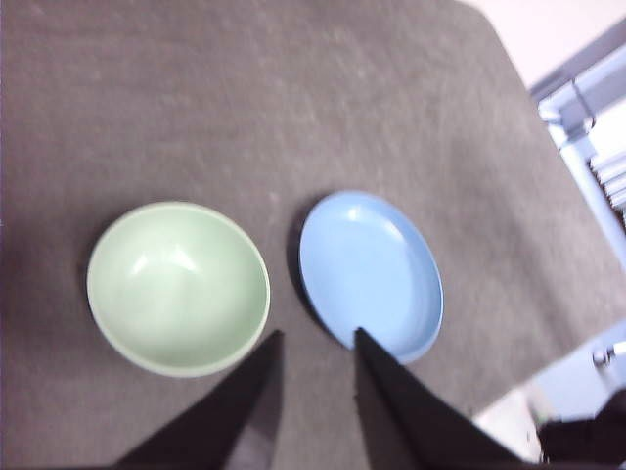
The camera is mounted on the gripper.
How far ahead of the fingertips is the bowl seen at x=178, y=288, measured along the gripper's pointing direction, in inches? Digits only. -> 9.3
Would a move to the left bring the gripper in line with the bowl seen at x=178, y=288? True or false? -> True
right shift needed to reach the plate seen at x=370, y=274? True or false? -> True
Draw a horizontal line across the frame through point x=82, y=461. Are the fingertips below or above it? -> Above
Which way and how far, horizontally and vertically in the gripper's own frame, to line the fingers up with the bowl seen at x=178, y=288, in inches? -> 4.8 left, then 4.1 down
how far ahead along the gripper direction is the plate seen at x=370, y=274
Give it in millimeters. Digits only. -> 360
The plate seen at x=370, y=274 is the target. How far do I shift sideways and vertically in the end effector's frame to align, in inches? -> 2.2 right, then 5.9 down
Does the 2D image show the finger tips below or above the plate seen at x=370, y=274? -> Below
